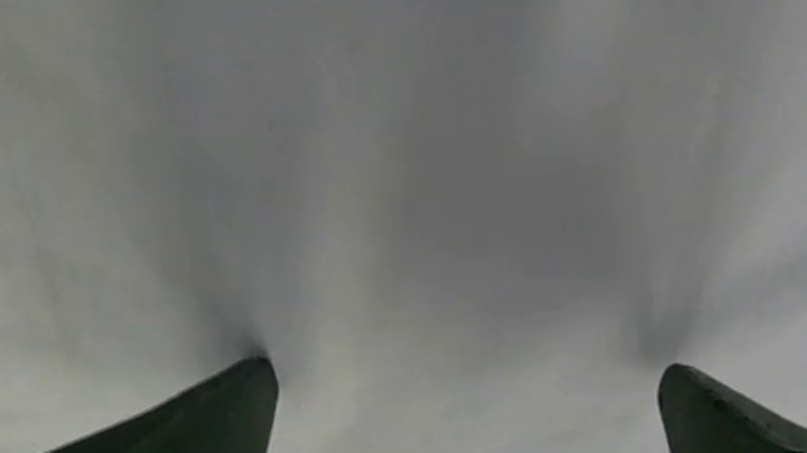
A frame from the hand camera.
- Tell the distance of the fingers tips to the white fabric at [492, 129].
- Around 5.3 centimetres.
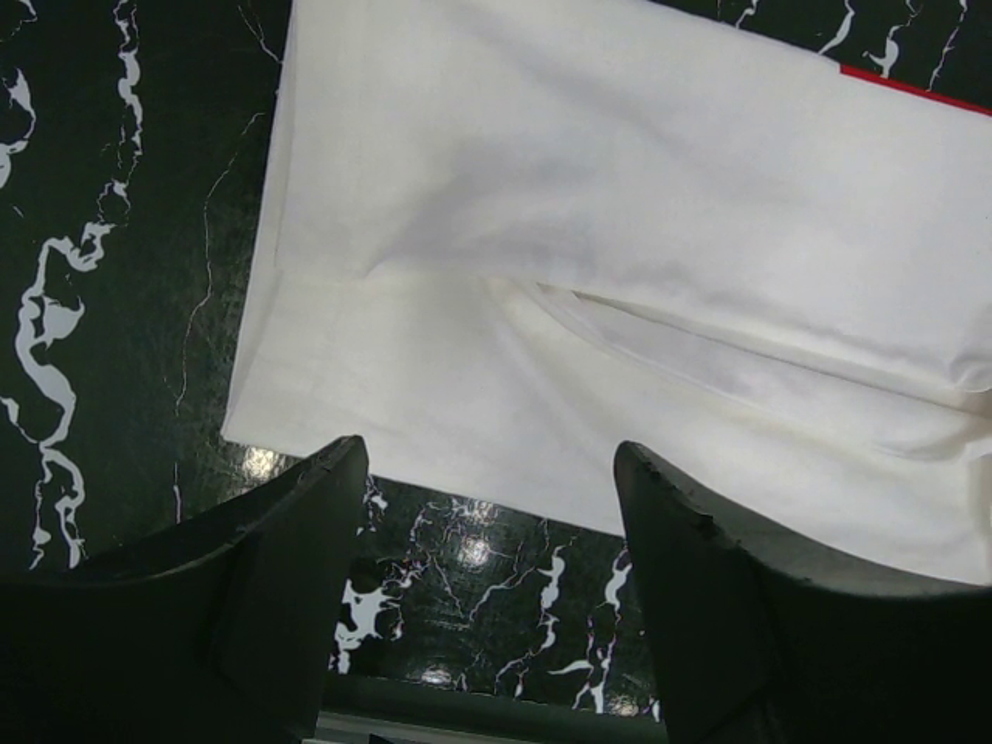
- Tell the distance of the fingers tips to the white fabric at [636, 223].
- Around 15.5 centimetres.
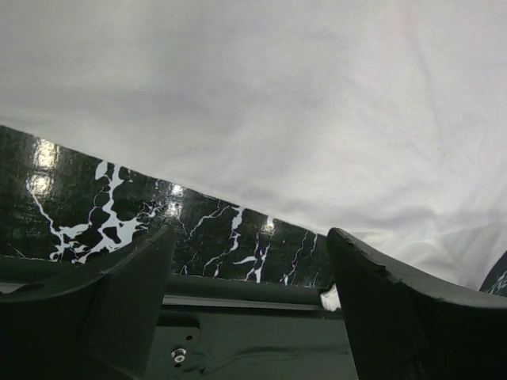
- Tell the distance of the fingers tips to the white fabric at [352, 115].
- Around 16.4 centimetres.
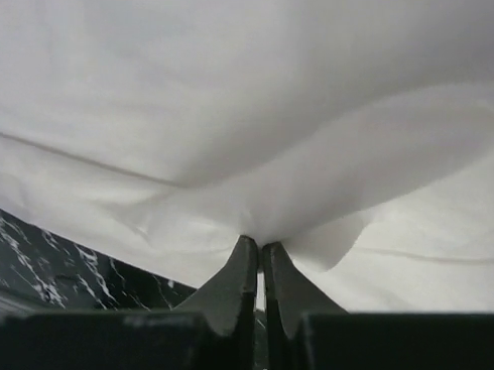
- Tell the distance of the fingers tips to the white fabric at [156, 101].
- Around 12.5 centimetres.
